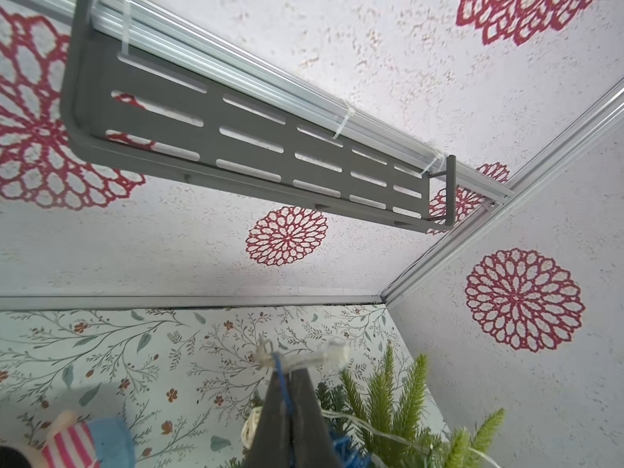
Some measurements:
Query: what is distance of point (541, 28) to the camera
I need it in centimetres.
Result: Roughly 36.8 cm.
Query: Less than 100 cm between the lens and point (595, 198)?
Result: yes
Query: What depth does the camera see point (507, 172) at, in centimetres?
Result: It's about 60.2 cm away.
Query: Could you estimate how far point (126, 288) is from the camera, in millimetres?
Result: Roughly 464 mm.
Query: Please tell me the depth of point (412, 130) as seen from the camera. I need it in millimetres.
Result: Roughly 423 mm from the viewpoint.
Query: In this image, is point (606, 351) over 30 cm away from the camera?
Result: yes
